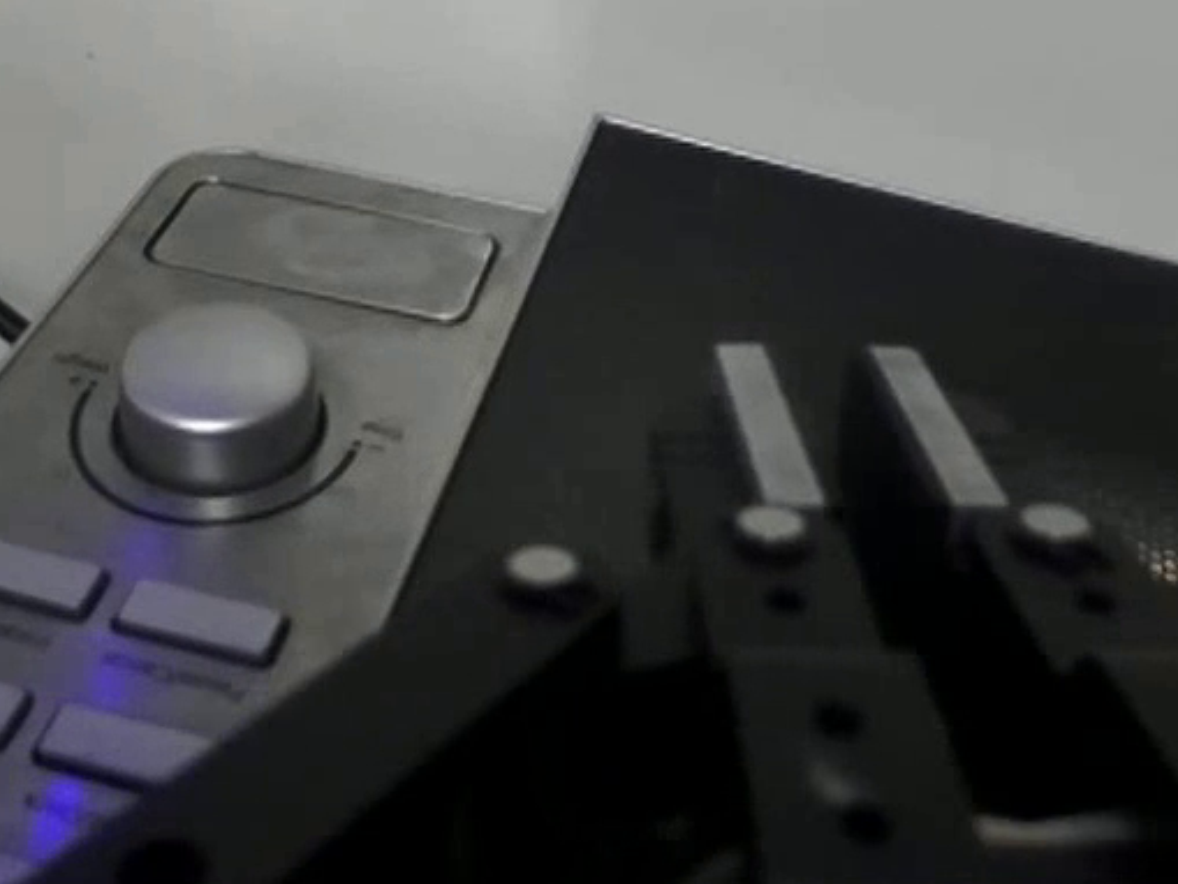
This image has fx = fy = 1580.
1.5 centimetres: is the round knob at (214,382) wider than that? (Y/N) Y
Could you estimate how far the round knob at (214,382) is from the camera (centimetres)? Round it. around 24 centimetres
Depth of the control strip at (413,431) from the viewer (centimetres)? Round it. around 25 centimetres
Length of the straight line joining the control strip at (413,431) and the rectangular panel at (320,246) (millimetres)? around 51 millimetres
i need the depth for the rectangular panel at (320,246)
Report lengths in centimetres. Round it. around 29 centimetres
